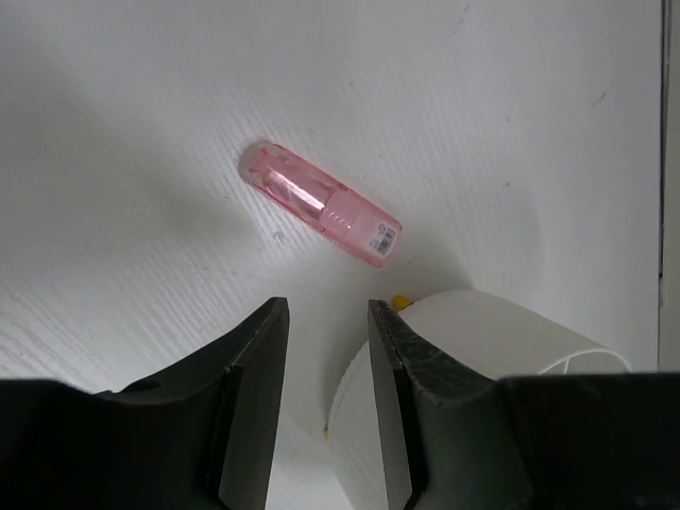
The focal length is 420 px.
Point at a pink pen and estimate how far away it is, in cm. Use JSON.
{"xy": [334, 209], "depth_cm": 19.7}
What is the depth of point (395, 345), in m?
0.10
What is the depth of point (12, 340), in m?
0.16
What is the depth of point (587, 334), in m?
0.37
